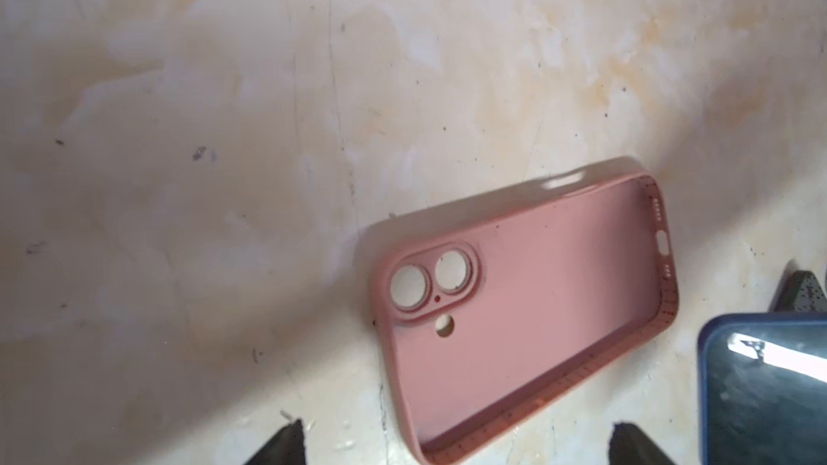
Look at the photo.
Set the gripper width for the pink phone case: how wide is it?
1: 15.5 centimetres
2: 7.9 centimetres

2

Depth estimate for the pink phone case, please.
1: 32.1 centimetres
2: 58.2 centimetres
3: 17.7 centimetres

3

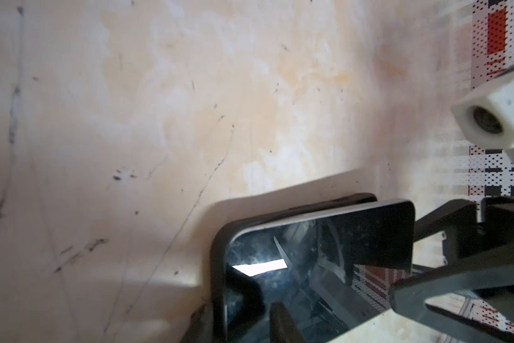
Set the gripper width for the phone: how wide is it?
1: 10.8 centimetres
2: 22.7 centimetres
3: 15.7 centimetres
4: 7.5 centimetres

4

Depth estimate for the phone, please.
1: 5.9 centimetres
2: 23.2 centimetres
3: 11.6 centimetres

3

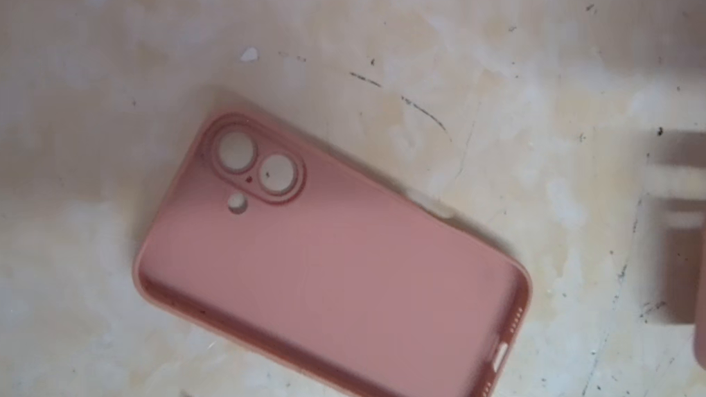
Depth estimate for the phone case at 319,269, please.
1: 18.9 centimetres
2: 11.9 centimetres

1

